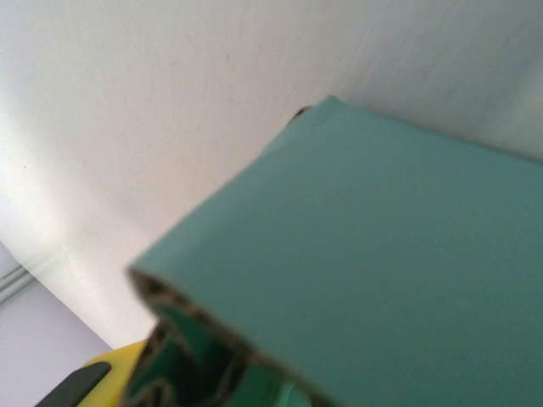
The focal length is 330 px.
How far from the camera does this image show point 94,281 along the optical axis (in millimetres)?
279

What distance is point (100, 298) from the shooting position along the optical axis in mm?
312

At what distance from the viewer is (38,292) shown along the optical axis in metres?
0.590

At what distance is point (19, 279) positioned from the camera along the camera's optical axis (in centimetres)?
57.9

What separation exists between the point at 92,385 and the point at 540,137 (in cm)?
8.7

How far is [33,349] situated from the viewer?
542mm

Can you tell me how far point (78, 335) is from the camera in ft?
1.899

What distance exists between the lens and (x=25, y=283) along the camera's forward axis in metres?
0.585

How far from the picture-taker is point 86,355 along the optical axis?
1.859 feet

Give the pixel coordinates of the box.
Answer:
(382,255)

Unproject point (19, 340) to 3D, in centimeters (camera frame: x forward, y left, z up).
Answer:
(54.1, 40.9, -22.5)

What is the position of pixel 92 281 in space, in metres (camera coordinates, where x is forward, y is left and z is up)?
(0.286, 0.153, -0.068)

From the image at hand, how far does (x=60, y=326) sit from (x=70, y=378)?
63.7cm
